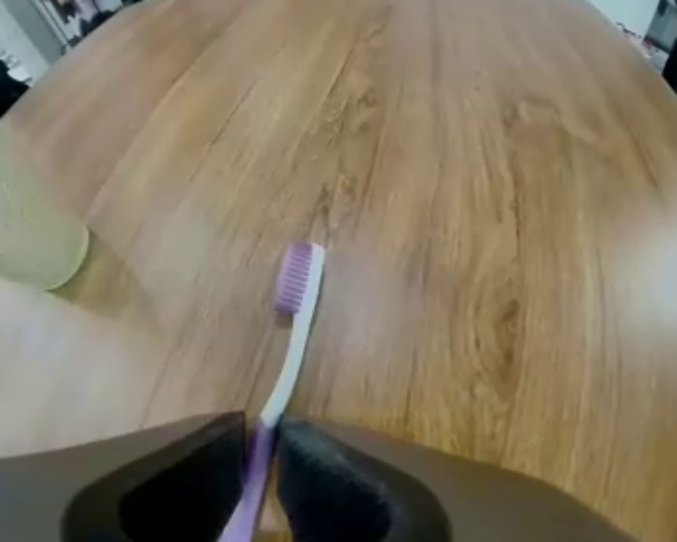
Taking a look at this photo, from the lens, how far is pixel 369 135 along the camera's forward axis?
0.138 meters

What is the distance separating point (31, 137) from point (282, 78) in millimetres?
288

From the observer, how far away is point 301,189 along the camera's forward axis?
0.407 ft

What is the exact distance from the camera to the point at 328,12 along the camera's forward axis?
221mm

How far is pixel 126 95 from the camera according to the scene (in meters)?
0.186

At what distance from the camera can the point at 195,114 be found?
0.158 m

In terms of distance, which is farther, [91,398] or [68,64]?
[68,64]

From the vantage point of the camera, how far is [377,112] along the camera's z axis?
0.145m

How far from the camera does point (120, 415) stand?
3.23 inches

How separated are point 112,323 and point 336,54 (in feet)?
0.710

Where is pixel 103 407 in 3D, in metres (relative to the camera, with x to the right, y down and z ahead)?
(-0.089, 0.055, 0.082)

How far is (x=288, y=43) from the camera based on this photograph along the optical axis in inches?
7.65

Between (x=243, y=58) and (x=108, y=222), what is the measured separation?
165mm

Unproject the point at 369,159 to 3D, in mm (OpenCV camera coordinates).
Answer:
(15, -51, 132)

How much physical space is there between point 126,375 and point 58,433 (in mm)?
46

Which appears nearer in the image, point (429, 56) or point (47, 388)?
point (47, 388)

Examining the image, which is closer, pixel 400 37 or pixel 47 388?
pixel 47 388
